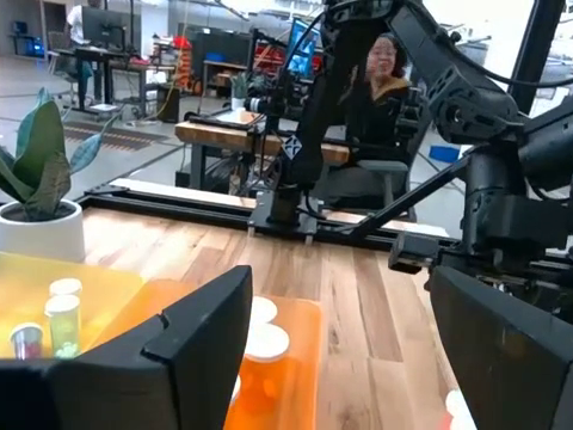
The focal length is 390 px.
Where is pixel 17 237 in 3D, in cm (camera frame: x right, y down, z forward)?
(-33.3, 2.8, 50.0)

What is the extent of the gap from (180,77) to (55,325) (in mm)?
5002

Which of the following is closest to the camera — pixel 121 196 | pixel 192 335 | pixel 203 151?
pixel 192 335

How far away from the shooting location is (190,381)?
6.6cm

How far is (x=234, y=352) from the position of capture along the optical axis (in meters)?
0.089

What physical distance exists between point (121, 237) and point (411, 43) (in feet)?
1.740

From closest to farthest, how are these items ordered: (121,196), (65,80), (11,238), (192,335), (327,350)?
(192,335), (327,350), (11,238), (121,196), (65,80)

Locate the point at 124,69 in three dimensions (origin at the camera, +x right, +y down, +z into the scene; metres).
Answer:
(-1.988, -1.790, 4.915)

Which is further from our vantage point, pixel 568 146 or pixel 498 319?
pixel 568 146

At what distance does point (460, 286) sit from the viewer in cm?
8.8

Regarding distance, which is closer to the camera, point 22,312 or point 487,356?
point 487,356

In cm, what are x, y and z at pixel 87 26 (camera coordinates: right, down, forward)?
(-236.2, -224.1, 476.9)

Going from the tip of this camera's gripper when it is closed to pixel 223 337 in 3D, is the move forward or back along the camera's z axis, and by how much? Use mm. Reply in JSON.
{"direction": "back", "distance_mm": 27}

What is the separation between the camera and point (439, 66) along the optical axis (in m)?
0.428

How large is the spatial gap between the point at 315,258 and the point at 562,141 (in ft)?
1.391

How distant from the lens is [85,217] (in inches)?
28.05

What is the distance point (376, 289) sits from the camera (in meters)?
0.591

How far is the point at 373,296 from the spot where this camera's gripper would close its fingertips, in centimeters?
48.7

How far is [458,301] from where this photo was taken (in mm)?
87

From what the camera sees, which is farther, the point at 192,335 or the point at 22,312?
the point at 22,312

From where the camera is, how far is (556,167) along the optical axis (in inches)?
12.78

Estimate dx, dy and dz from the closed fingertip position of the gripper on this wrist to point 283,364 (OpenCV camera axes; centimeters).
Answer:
(-2.0, 11.6, 24.1)

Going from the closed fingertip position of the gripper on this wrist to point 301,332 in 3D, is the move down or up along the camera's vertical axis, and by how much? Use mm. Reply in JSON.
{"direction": "down", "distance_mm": 103}

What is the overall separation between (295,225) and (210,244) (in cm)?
16.3

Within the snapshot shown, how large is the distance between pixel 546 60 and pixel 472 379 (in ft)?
2.296

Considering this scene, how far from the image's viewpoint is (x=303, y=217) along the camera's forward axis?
765mm

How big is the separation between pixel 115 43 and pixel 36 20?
126.9 centimetres
